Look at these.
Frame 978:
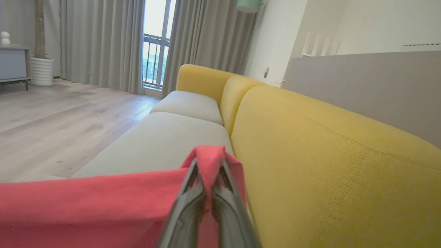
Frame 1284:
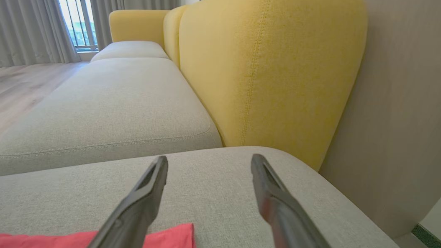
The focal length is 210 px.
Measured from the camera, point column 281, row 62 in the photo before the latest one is 1.73 m away.
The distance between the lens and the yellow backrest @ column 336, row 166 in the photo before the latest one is 0.39 m.
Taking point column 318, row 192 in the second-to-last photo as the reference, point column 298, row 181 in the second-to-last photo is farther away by 0.06 m.
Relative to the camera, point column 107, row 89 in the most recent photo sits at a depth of 0.70 m.
